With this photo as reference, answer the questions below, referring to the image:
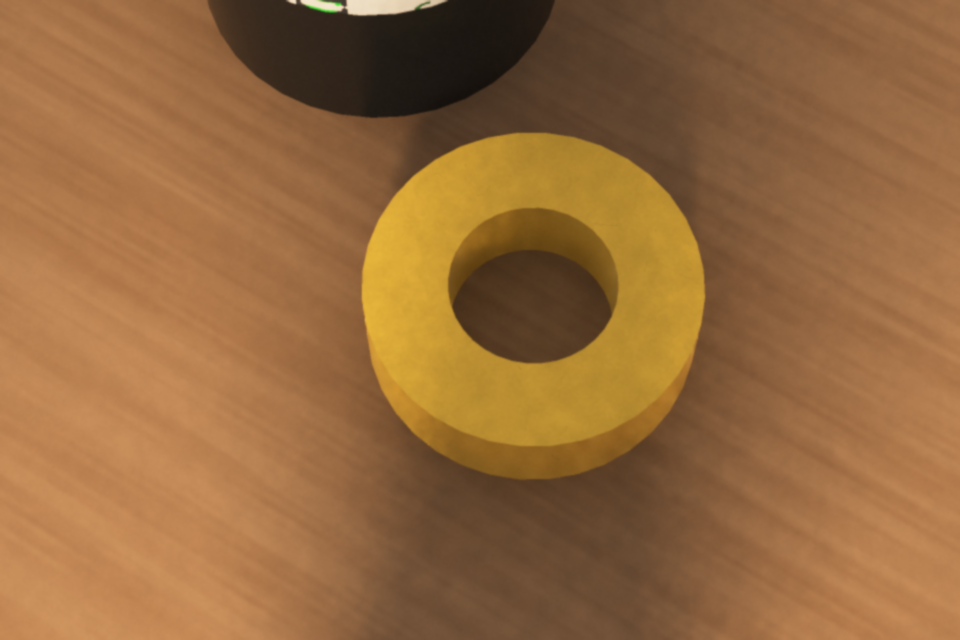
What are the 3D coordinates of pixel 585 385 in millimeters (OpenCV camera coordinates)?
(19, 12, 369)

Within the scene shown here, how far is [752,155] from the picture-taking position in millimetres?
409

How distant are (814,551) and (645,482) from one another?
0.111 ft

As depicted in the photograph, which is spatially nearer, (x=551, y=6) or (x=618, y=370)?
(x=618, y=370)

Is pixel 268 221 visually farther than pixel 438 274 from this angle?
Yes

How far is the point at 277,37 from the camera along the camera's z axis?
39.3cm

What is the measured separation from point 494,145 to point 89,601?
115 millimetres

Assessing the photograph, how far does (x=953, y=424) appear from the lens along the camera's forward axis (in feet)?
1.267

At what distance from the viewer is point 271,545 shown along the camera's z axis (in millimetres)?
377

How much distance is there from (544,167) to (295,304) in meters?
0.056

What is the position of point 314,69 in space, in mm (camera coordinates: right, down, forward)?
(-33, -50, 399)

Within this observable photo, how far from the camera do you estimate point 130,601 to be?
373 mm

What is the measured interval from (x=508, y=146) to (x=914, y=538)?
0.351 ft

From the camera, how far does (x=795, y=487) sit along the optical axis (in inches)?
15.02

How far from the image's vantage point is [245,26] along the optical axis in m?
0.399

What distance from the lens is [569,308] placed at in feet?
1.299

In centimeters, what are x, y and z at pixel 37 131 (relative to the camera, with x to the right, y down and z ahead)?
(-9.0, -3.9, 41.2)

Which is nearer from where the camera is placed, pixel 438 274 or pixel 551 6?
pixel 438 274

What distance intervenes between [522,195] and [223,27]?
3.02 inches

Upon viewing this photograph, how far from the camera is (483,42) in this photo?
1.307 ft

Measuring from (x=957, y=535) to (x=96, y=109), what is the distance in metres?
0.191
